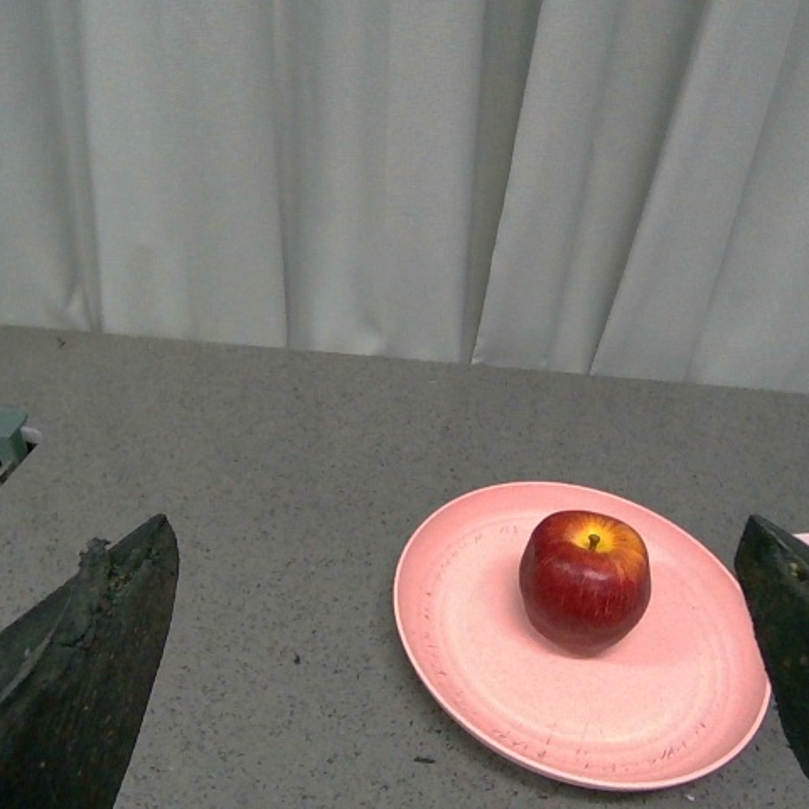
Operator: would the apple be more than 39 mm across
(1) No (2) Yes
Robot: (2)
